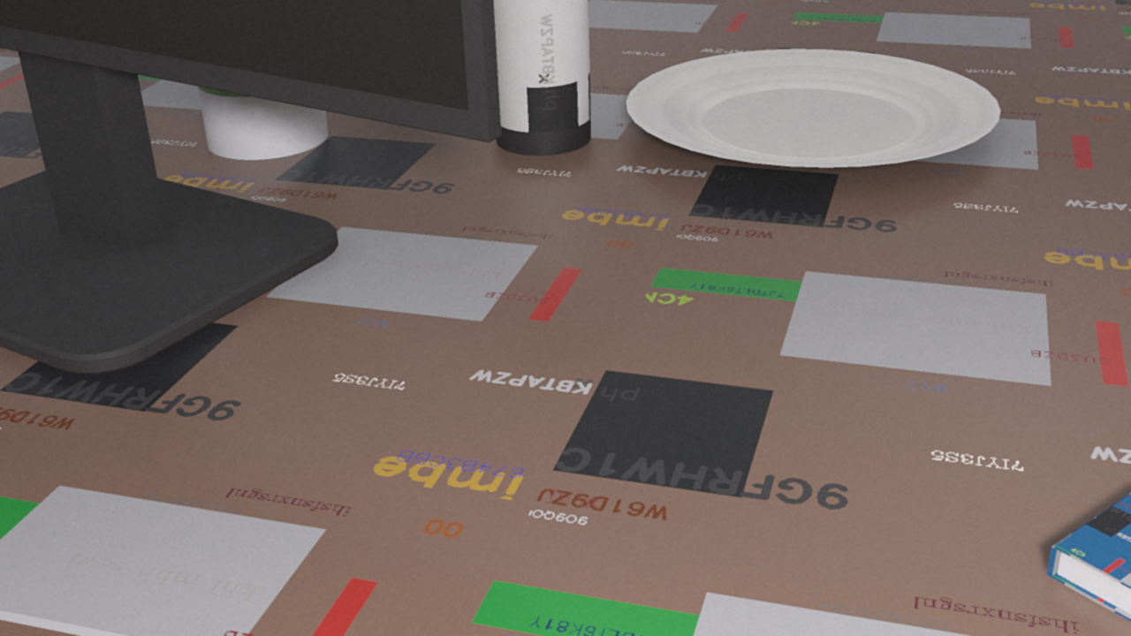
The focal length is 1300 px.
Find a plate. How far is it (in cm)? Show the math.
Position in the image: (813, 108)
Edge pixels: (627, 108), (998, 108)
Size in pixels = 998 − 627 = 371 px
Actual size ≈ 22.6 cm
Distance from the camera = focal length × actual size / size in pixels = 1300 × 22.6 / 371 = 79.2 cm
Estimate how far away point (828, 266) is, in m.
0.64
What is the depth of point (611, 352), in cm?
57.0
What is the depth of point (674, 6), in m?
1.09
